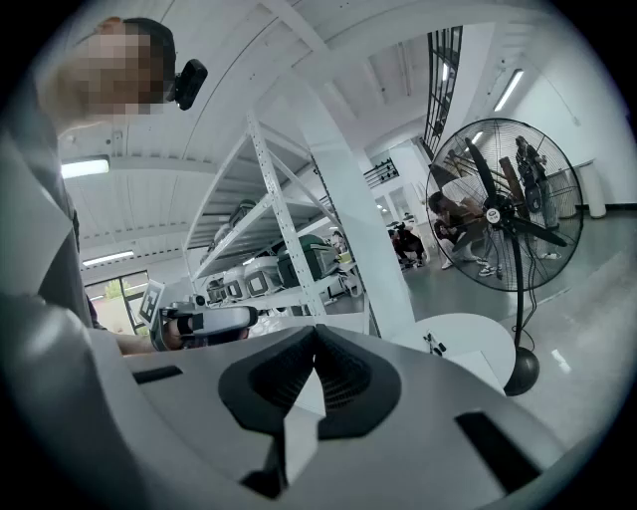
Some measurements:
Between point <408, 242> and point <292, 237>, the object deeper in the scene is point <408, 242>.
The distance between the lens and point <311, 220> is 1.17 m.
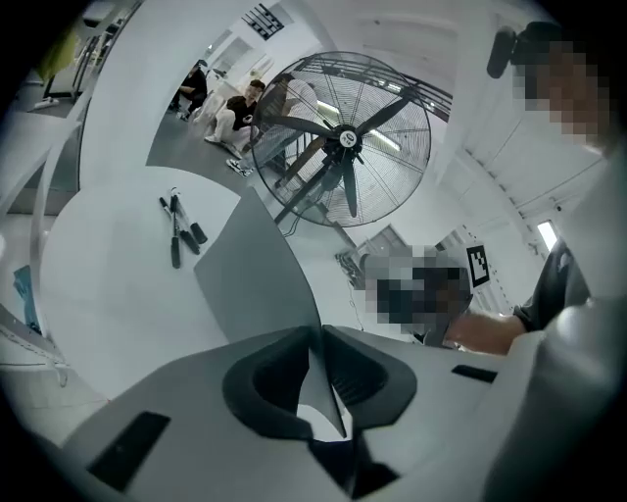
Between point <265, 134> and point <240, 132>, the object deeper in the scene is point <240, 132>.
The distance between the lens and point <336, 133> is 0.49 m.
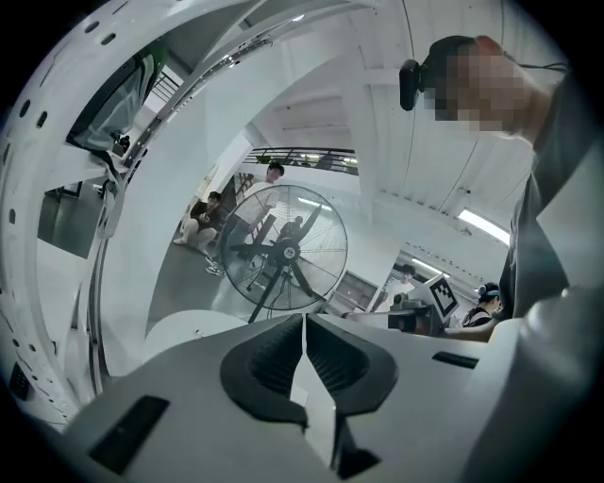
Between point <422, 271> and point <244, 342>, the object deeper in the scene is point <422, 271>.
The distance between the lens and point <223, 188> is 2.22 m.
